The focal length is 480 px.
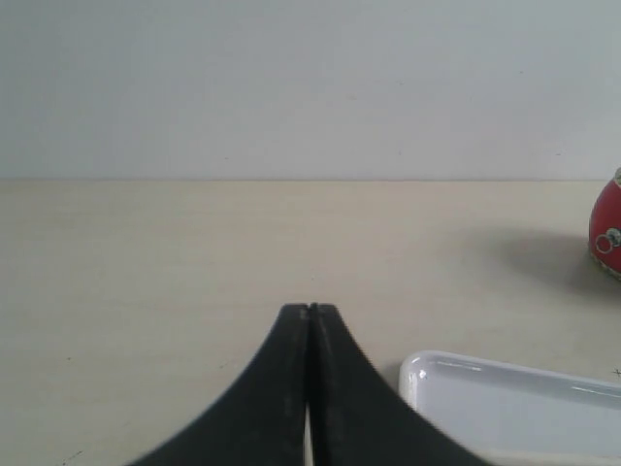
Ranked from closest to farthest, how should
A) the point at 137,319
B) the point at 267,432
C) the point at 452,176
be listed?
1. the point at 267,432
2. the point at 137,319
3. the point at 452,176

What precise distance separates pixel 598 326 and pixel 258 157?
449 mm

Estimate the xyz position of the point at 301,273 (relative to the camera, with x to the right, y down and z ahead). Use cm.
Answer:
(-0.8, 6.4, 49.4)

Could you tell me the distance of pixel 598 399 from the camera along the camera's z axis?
365 mm

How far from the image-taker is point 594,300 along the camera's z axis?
479 mm

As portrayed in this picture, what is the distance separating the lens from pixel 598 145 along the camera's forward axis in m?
0.726

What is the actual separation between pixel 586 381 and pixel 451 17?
0.444m

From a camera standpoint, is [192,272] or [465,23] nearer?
[192,272]

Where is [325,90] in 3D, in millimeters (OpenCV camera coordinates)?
(22, -161, 638)

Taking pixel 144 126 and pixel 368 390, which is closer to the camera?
pixel 368 390

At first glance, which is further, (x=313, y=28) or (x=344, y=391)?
(x=313, y=28)

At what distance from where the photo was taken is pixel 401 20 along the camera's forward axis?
23.75 inches

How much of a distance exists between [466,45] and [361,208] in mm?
252

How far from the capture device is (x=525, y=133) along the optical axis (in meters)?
0.702

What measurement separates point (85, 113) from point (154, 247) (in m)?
0.225

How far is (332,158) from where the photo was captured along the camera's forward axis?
2.260 ft

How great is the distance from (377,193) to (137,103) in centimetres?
34.4

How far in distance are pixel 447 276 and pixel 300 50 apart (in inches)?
13.01

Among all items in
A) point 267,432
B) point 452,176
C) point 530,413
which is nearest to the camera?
point 267,432

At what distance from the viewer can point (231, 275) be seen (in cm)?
48.6

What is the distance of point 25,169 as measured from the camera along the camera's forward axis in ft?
2.137

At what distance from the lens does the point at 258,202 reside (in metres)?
0.636

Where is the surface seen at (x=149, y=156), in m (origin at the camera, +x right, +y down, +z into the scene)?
(-0.219, -0.075, 0.660)
